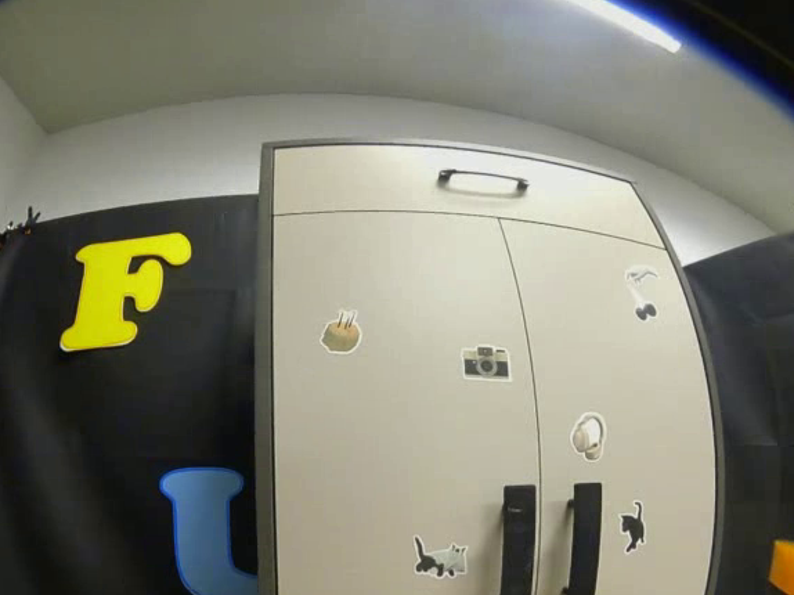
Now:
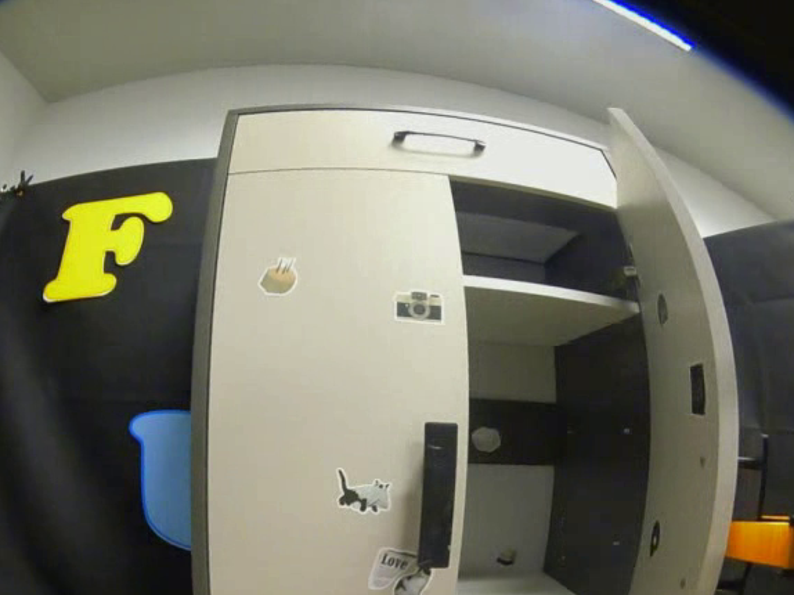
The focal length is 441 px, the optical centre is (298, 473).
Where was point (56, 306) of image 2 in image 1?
[74, 355]
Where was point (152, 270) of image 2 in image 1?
[175, 318]
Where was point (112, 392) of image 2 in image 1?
[139, 448]
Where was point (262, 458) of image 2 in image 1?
[334, 527]
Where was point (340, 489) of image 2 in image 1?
[417, 555]
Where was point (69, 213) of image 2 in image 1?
[83, 254]
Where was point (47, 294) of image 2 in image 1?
[65, 342]
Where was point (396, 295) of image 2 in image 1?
[462, 351]
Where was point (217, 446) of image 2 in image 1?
[285, 509]
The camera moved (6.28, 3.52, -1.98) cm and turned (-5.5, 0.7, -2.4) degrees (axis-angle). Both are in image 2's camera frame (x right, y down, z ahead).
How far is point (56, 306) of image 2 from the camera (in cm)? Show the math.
Same point in image 1: (74, 355)
Lens distortion: too large to triangulate
Estimated depth ~ 80.9 cm
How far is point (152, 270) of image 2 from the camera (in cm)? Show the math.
Same point in image 1: (175, 318)
Lens distortion: too large to triangulate
Estimated depth ~ 81.5 cm
